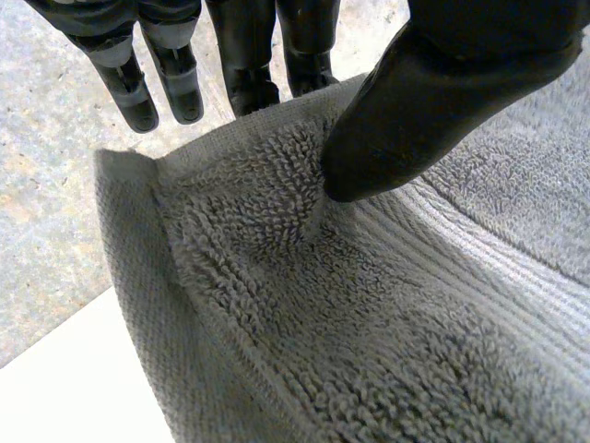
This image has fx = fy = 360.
> If I'm looking through this camera, how far away is the spot at [14, 269]?
458 mm
> 200 mm — is the spot at [39, 143] closer than that to the camera?
no
> The spot at [61, 225] — depth?
478 mm
> Depth reading at the spot at [25, 181]?
452 mm
> From this vantage point, how far off is the spot at [151, 61]?
510 mm
